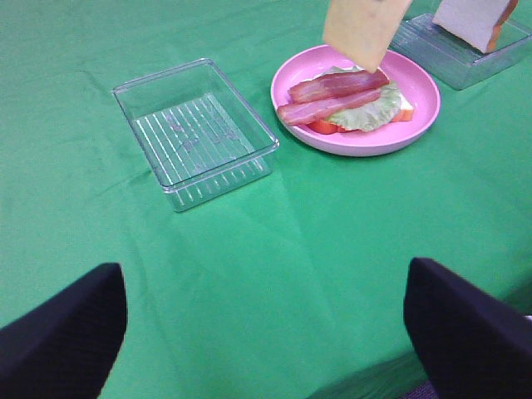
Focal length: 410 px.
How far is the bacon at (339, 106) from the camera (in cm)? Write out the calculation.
True span ≈ 11.9 cm
Edge pixels: (280, 117), (372, 101)
Apparent span = sqrt((372 - 280)^2 + (117 - 101)^2) = 93 px
Depth = focal length * true span / apparent span = 410 * 11.9 / 93 = 52.5 cm
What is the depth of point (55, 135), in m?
0.523
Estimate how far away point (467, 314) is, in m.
0.089
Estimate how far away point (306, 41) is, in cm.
65.4
